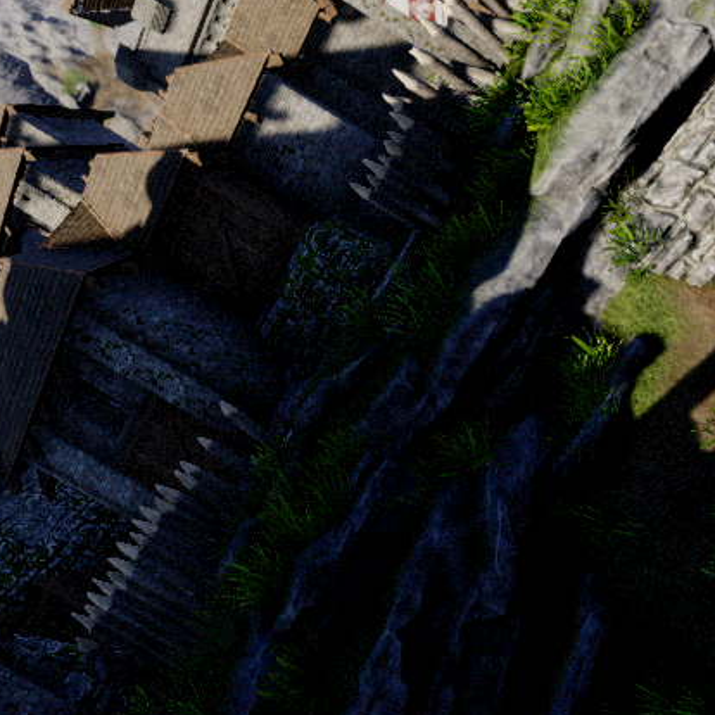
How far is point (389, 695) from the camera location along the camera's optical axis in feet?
19.7

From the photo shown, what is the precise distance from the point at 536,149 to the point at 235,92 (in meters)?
10.9

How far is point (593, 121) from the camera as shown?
331 inches

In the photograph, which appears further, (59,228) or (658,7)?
(59,228)

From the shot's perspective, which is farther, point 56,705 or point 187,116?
point 187,116

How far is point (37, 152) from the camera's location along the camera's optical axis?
1835 cm

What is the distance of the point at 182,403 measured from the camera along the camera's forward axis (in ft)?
45.3

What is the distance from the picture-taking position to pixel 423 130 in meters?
10.6

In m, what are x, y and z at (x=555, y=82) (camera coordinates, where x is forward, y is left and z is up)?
(9.25, -3.23, 4.55)

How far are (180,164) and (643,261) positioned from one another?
438 inches

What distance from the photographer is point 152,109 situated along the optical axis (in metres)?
68.9

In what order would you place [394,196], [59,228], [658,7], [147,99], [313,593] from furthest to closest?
[147,99] > [59,228] > [394,196] > [658,7] > [313,593]

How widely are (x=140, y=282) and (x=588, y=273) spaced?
11.2m

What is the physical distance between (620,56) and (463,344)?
479cm

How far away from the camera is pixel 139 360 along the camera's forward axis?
531 inches

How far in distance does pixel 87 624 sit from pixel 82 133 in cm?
2140

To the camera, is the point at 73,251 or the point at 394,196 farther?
the point at 73,251

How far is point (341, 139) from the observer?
55.3 feet

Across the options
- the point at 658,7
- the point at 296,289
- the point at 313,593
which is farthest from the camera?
the point at 296,289

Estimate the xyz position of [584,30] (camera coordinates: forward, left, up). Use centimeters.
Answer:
(875, -351, 510)

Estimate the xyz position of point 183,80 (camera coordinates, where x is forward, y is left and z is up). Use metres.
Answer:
(17.91, 5.78, 9.16)

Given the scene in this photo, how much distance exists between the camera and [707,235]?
8.56 metres

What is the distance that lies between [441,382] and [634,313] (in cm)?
337
